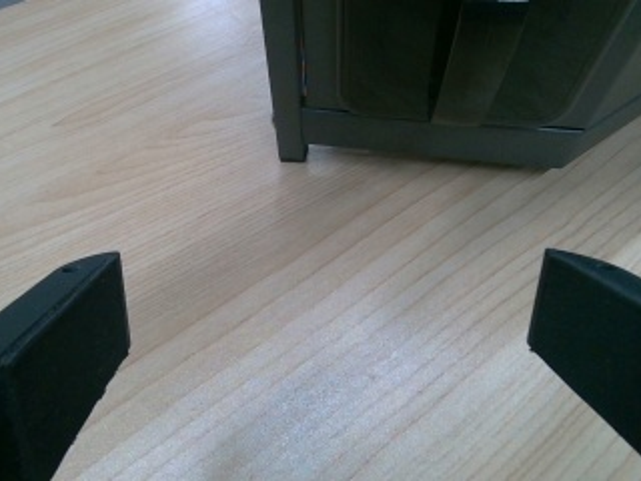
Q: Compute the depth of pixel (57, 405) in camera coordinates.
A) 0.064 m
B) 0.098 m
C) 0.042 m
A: A
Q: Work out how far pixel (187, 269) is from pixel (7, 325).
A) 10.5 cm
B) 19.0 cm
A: A
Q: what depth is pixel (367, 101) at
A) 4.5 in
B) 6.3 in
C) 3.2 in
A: B
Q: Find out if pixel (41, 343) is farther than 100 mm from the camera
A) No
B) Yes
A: A
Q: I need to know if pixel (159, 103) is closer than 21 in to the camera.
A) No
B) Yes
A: B
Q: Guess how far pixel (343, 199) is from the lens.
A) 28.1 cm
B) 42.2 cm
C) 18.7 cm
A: C
